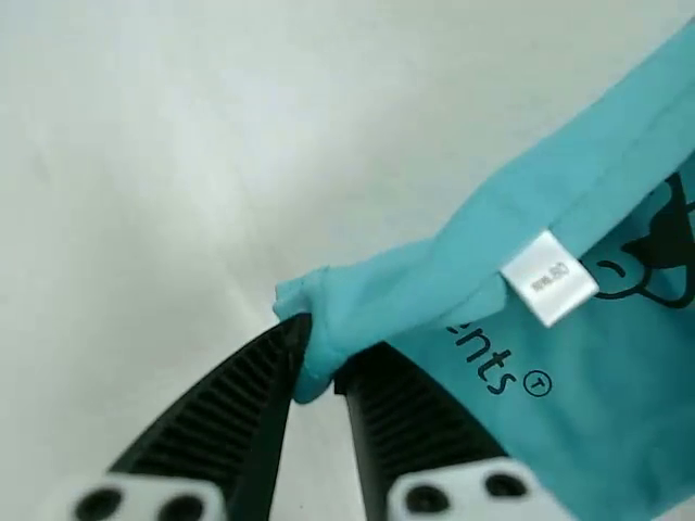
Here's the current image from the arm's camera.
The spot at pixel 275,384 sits 10.6 cm from the camera.
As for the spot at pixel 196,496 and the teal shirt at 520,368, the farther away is the teal shirt at 520,368.
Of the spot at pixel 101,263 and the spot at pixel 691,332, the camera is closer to the spot at pixel 691,332.
